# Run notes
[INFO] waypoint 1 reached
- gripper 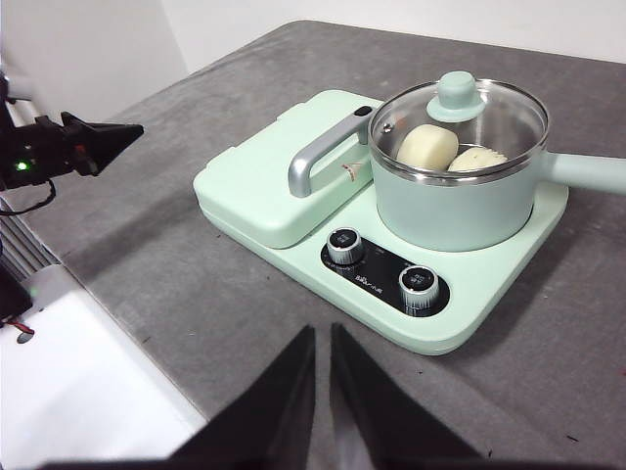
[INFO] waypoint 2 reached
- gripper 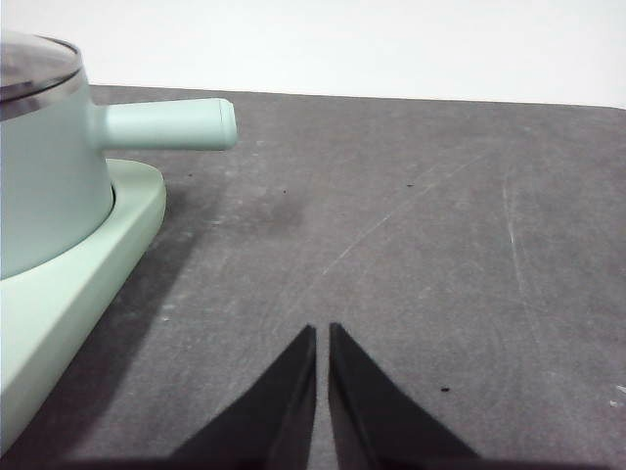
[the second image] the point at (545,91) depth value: 66.4 cm.
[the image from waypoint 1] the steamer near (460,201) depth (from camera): 36.8 cm.
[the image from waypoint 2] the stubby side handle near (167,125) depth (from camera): 26.3 cm.
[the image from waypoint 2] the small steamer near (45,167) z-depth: 22.5 cm.
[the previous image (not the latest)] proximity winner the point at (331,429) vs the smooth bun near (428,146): The point at (331,429).
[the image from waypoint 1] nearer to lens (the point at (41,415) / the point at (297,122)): The point at (41,415).
